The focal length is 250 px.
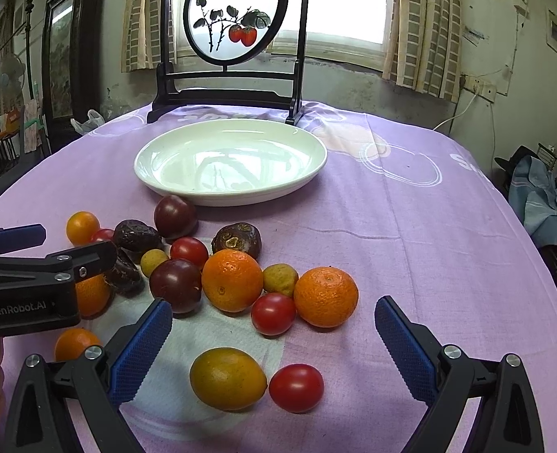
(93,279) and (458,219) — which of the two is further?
(458,219)

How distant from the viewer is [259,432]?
0.108m

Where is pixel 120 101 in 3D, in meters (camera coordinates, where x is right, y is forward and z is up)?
(-1.004, 1.225, 0.802)

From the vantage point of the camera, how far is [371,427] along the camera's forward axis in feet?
0.355

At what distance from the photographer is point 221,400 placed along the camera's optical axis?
0.103 meters

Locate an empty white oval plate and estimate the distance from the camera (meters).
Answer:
(306, 178), 0.255 meters

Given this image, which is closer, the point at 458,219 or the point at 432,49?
the point at 458,219

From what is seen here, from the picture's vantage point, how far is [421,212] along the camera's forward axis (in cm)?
28.2

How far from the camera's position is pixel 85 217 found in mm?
196

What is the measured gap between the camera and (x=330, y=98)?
3.383ft

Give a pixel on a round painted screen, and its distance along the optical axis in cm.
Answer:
(234, 17), 39.3 cm

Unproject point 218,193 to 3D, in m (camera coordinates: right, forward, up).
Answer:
(-0.054, 0.221, 0.029)

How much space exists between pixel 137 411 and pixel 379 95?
123.2cm

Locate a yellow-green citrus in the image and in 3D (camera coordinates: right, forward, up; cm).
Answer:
[228, 378], at (-2.5, 10.7, -7.5)

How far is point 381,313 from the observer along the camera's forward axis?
104 millimetres

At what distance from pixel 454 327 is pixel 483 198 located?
0.973 ft

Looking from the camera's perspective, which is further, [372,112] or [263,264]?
[372,112]

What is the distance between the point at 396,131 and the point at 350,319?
1.589ft

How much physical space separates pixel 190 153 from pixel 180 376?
0.314 m

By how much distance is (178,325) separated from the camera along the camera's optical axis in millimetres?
159
